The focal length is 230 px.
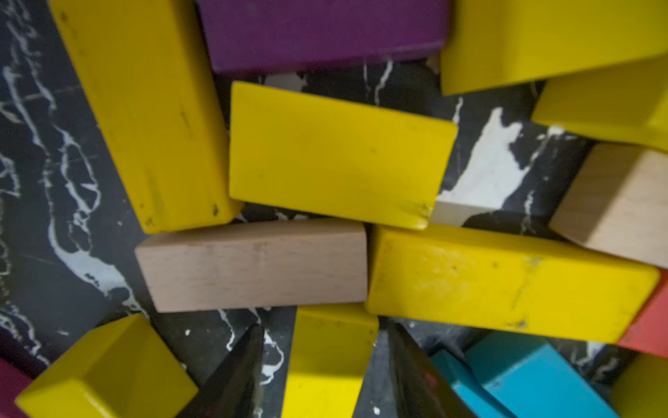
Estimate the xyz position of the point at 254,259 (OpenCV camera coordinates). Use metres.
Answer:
(-0.023, 0.017, 0.076)

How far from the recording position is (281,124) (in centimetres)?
6.1

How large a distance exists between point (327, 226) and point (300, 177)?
0.77 inches

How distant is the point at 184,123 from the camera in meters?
0.062

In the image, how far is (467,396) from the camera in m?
0.092

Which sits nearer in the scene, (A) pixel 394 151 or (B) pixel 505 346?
(A) pixel 394 151

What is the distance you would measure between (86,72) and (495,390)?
16.4 cm

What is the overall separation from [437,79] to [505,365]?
0.330ft

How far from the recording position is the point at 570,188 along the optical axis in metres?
0.079

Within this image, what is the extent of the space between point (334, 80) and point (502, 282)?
0.080m

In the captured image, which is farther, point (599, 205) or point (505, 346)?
point (505, 346)

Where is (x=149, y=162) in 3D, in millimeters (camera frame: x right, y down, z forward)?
(-50, -11, 66)

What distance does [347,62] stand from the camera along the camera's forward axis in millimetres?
62

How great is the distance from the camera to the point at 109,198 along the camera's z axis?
84 mm

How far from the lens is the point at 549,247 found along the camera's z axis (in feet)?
0.252

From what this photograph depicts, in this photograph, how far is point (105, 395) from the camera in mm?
79
